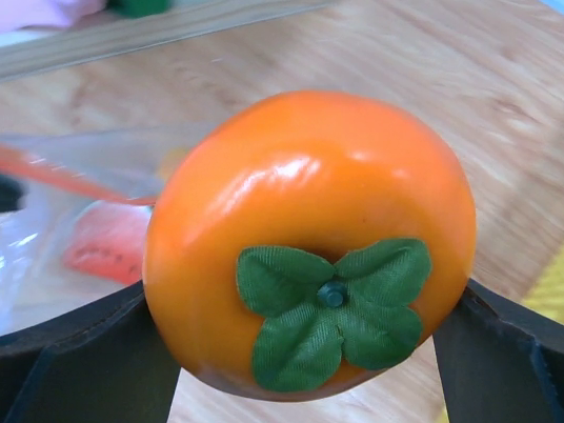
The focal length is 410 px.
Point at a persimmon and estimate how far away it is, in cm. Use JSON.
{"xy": [309, 243], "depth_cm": 8.6}
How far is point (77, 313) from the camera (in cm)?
9.2
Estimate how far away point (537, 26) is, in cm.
49.3
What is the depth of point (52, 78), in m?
0.466
